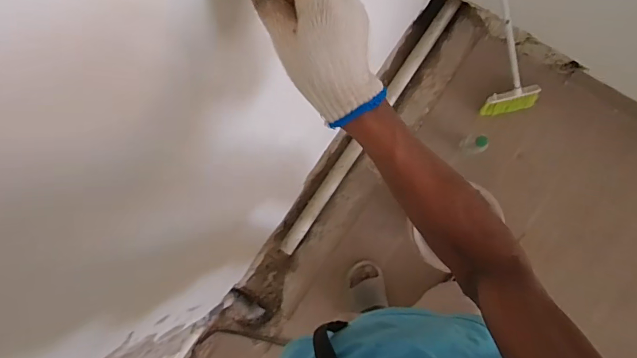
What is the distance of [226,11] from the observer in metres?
0.411

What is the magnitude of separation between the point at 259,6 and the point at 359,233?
3.215 ft

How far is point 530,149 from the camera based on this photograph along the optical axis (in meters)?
1.265

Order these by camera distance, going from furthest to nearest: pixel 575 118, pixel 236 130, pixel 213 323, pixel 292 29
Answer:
pixel 213 323
pixel 575 118
pixel 236 130
pixel 292 29

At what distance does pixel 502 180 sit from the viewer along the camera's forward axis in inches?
49.07

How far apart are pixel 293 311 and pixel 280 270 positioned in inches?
5.49

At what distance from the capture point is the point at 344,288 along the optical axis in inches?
49.68

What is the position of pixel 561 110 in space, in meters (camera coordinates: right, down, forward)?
(0.723, -0.205, 1.193)

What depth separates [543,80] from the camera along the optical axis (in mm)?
1193

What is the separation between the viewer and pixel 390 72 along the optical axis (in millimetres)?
1302

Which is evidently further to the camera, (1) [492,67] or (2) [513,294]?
(1) [492,67]

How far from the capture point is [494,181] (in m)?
1.260

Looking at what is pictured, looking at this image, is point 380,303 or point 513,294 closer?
point 513,294

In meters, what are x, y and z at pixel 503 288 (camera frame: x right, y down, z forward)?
(0.162, 0.096, 0.357)

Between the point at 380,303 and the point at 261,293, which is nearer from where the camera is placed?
the point at 380,303

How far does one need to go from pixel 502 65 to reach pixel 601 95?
276mm

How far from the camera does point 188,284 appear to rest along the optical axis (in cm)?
83.7

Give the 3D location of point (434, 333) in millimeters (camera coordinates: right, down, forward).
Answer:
(152, 201, 538)

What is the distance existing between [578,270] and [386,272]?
2.150ft

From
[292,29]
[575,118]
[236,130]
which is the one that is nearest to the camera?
[292,29]

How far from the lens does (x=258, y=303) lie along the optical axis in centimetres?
136.4

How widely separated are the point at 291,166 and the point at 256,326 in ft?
1.965

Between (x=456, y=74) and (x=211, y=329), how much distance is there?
112.6 cm
